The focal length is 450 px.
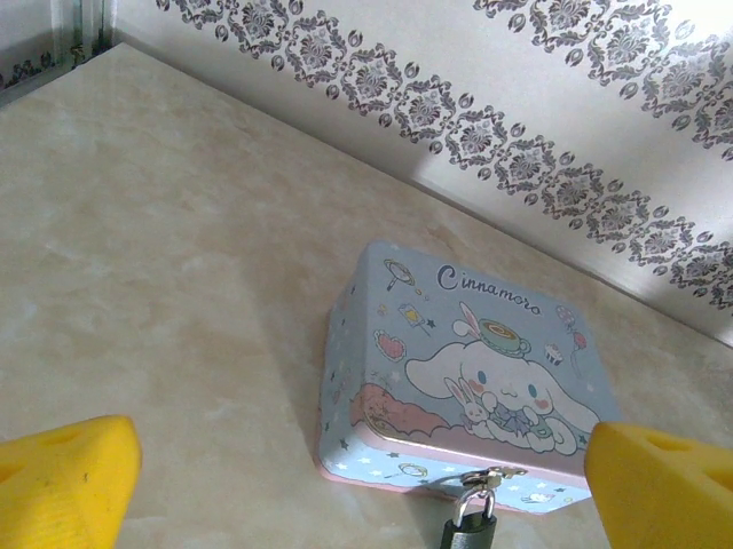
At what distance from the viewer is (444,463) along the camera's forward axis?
0.23 meters

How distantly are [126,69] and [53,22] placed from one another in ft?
0.28

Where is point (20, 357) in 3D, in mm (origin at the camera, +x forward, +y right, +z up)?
(229, -174, -41)

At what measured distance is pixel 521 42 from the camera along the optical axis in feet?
1.28

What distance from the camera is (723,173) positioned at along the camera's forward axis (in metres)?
0.43

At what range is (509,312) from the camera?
0.961 feet

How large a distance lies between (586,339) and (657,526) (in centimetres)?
26.2

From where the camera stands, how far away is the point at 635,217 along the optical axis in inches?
18.79

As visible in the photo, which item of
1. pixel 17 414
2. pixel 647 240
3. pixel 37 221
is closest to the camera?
pixel 17 414

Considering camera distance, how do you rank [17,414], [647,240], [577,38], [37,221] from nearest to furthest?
[17,414] → [37,221] → [577,38] → [647,240]

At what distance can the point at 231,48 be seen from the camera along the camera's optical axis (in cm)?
44.1

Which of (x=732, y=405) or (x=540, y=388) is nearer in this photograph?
(x=540, y=388)

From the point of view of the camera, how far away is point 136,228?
1.009ft

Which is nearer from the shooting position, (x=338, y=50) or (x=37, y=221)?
(x=37, y=221)

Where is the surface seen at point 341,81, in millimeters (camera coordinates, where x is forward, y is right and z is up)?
(443, -17, 194)

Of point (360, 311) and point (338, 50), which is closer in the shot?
point (360, 311)

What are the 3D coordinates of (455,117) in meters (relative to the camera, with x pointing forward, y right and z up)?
(0.445, 0.095, 0.160)

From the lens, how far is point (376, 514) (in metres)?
0.25

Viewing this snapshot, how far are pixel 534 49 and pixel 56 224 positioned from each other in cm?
39.9

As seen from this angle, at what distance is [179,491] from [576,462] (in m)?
0.21

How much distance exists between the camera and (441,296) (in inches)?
10.87

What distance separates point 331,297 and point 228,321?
0.268 feet

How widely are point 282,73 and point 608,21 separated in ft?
0.96
